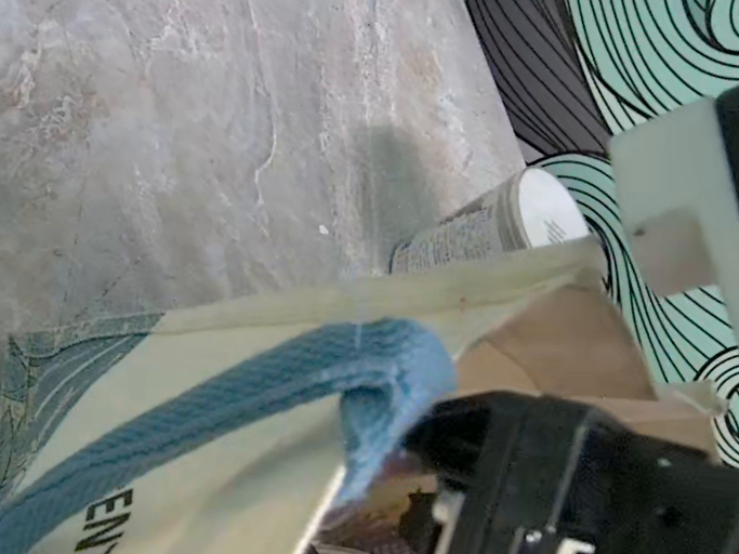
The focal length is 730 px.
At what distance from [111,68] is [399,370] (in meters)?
0.37

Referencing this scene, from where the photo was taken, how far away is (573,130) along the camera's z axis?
2.675 feet

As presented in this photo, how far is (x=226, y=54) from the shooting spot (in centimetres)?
51.3

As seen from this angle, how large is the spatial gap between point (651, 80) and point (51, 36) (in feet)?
1.82

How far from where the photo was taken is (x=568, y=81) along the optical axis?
81.1cm

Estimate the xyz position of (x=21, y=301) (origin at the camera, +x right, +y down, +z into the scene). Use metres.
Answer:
(-0.167, 0.009, 0.326)

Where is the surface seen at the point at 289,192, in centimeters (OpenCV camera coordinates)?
(-5.8, -5.2, 50.8)

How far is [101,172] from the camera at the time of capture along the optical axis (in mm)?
395

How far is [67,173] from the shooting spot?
377mm

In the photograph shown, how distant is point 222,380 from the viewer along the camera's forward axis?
0.411 feet

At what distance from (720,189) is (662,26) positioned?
0.65 metres

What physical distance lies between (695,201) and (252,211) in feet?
1.10

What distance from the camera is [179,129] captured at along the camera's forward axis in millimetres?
453

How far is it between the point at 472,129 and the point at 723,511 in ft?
2.02

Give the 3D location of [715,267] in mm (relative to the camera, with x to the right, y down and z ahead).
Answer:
(64, 0, 168)

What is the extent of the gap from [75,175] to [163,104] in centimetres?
9.1

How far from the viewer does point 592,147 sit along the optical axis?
808 millimetres

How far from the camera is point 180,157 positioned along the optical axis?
44.5 cm
